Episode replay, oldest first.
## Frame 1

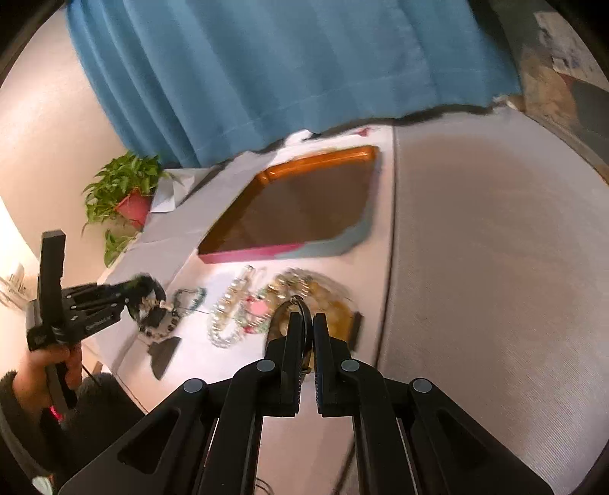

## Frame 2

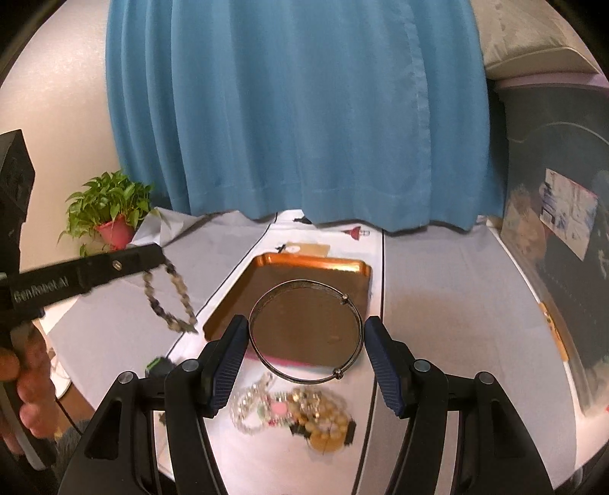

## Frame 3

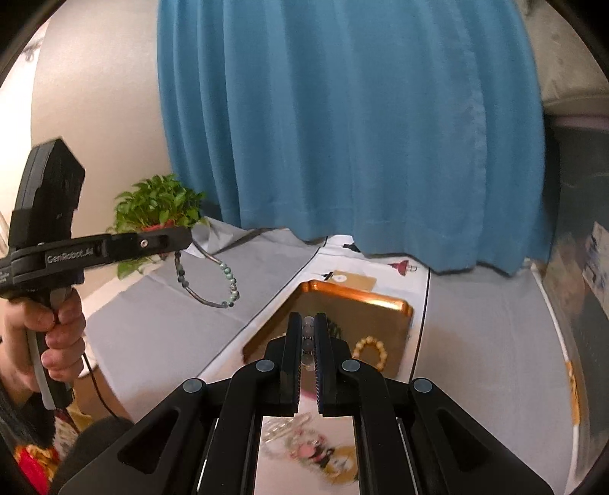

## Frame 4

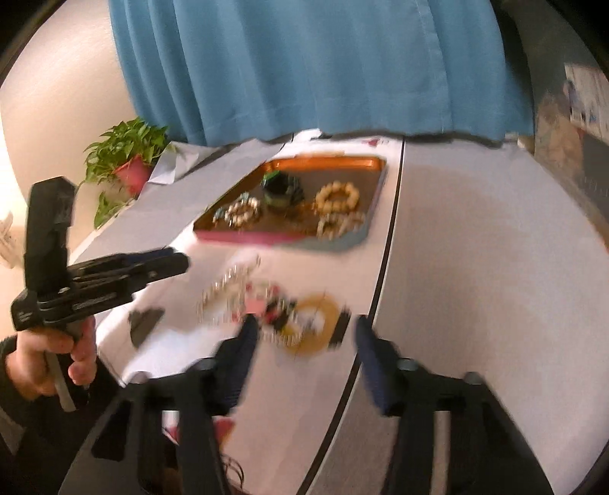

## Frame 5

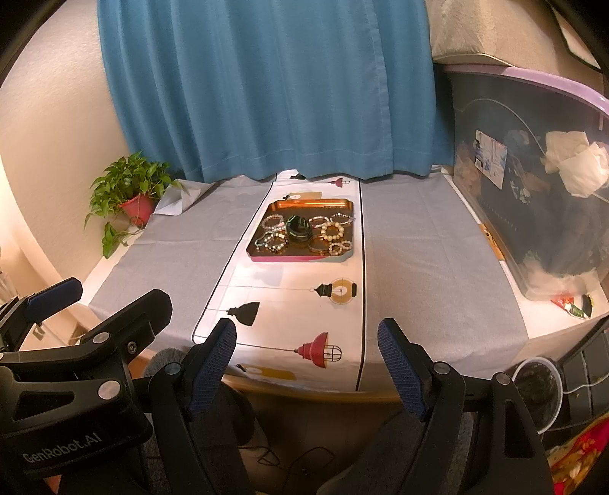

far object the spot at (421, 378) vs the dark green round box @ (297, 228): the dark green round box @ (297, 228)
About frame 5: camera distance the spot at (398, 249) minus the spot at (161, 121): -8.3 inches
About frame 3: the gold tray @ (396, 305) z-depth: 17.3 inches
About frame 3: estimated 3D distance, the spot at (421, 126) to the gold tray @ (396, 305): 14.8 inches
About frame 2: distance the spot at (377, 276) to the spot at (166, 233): 25.2 inches
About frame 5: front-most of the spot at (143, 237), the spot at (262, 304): the spot at (262, 304)
